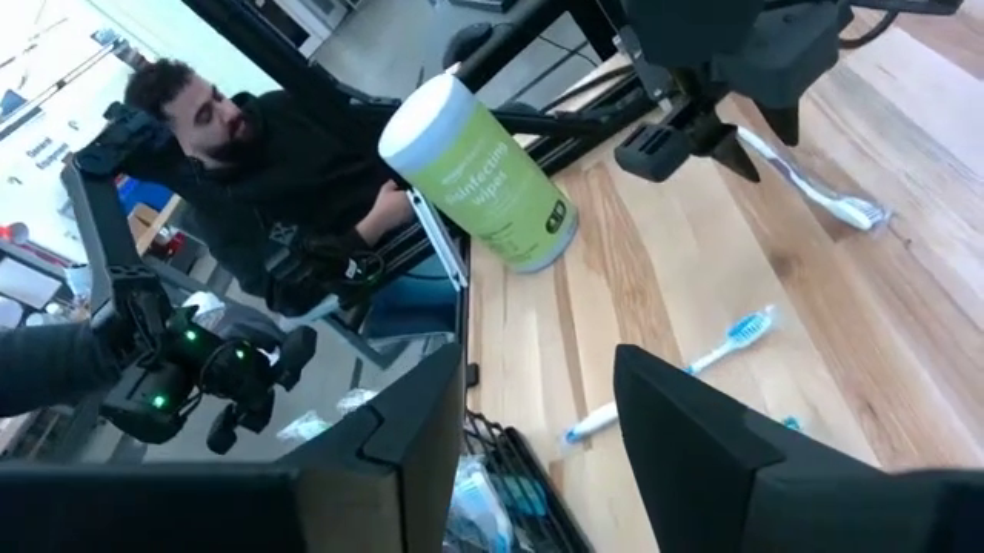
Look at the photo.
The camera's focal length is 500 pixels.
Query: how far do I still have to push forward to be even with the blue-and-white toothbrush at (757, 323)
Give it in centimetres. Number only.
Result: 22.5
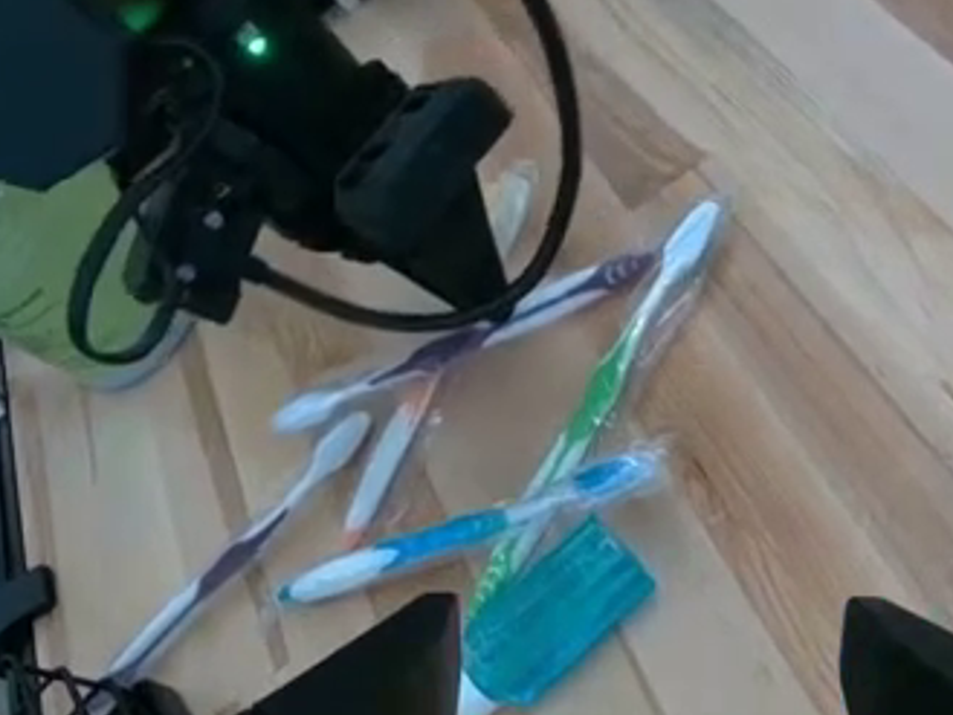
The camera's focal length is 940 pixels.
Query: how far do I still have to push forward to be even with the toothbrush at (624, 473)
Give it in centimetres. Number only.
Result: 21.1
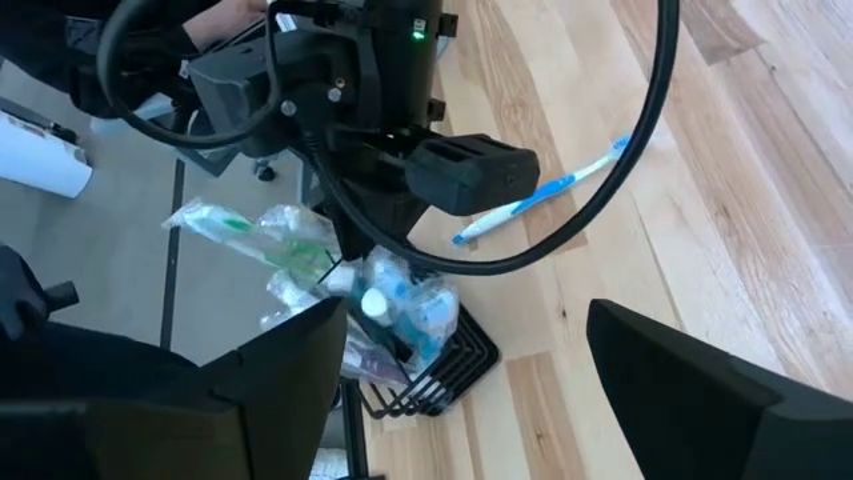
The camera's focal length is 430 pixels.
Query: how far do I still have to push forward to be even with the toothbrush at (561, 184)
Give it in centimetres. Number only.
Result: 26.6
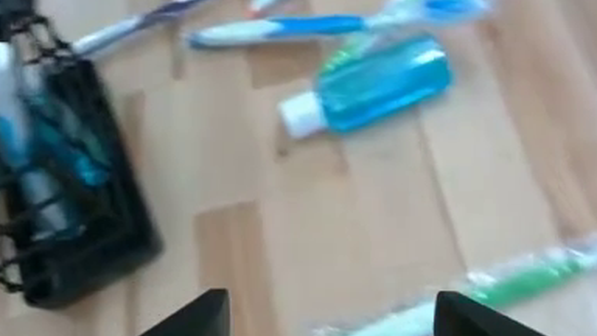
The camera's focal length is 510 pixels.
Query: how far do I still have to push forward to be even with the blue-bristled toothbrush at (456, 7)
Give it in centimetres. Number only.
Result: 19.0
